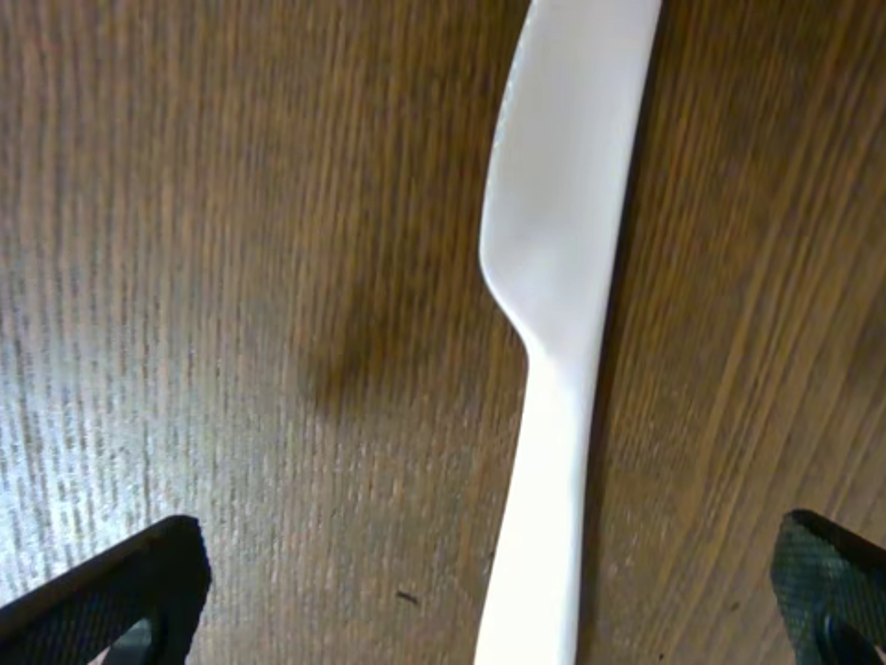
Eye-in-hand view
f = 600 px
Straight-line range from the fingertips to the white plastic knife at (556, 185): 0.059 metres.
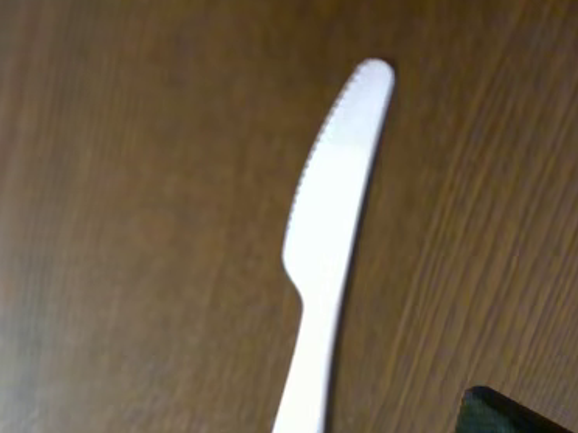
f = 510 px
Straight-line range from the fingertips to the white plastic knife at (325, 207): 0.094 metres.
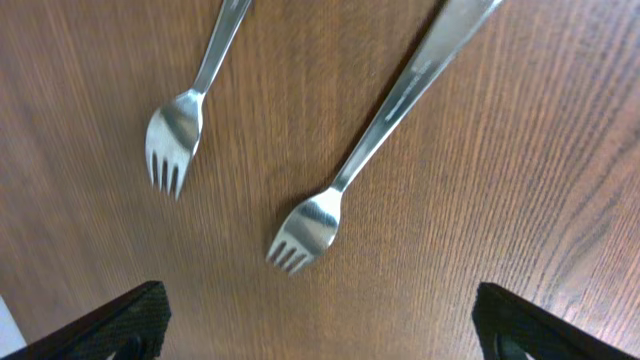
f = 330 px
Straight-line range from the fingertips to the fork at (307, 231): 0.084 metres.
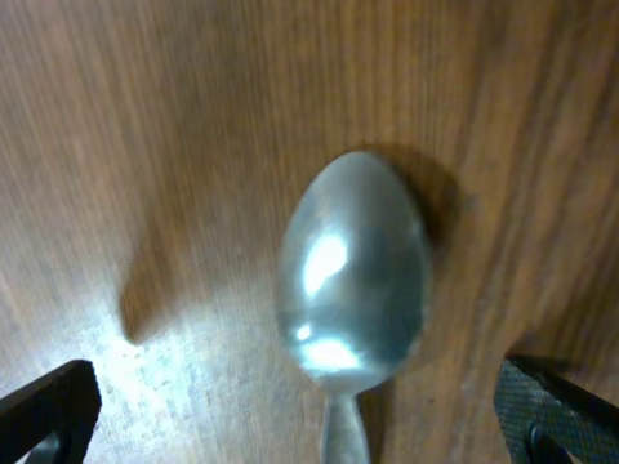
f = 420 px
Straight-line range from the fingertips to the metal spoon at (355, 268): 0.037 metres.
